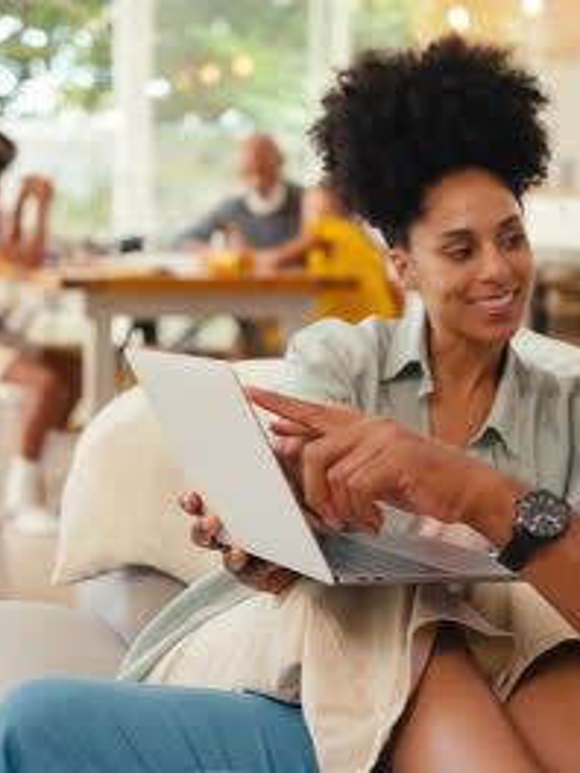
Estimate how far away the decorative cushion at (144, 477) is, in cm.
233.4
